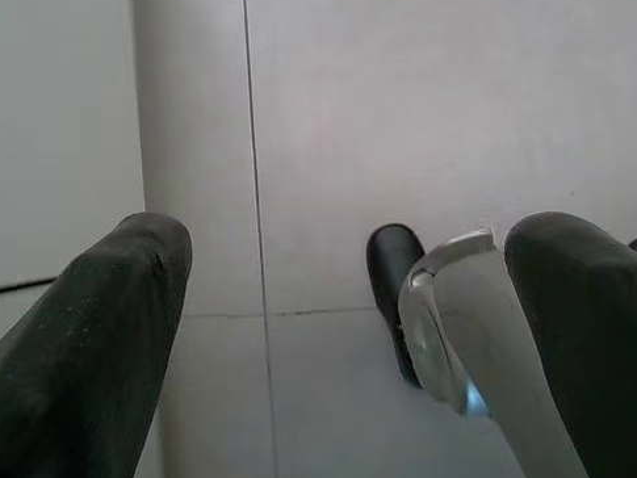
which nearer point column 411, row 301 vs point column 553, row 141	Point column 411, row 301
